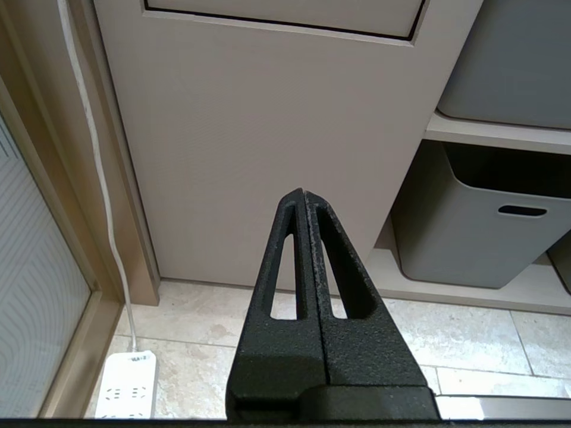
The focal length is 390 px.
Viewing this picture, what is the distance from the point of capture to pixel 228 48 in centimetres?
45.4

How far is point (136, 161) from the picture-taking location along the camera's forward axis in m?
0.605

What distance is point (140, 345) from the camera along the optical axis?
2.493 feet

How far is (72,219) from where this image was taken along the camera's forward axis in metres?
0.589

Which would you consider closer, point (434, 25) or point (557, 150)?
point (434, 25)

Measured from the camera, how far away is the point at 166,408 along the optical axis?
68.3 cm

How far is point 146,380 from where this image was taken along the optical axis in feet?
2.251

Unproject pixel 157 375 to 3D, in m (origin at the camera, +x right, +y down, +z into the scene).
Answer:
(-0.245, 0.308, 0.719)

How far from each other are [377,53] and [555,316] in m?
0.783

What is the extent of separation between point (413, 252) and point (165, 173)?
0.521 meters

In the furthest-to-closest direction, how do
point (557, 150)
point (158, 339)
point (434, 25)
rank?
1. point (158, 339)
2. point (557, 150)
3. point (434, 25)

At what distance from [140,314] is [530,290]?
0.863m

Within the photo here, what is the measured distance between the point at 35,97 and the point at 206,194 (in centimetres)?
28.2

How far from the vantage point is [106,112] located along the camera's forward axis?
0.493 m

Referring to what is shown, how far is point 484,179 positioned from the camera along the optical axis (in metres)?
0.963

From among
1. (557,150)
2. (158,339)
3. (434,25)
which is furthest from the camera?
(158,339)

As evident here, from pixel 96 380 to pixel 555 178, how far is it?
959 mm

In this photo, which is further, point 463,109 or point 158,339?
point 158,339

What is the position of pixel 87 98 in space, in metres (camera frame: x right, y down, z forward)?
(-0.223, -0.129, 0.424)

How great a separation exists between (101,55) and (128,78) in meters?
0.042

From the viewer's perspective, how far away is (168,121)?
1.774 ft

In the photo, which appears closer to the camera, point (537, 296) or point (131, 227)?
point (131, 227)

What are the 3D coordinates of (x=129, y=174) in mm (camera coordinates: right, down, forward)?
(-248, -63, 603)
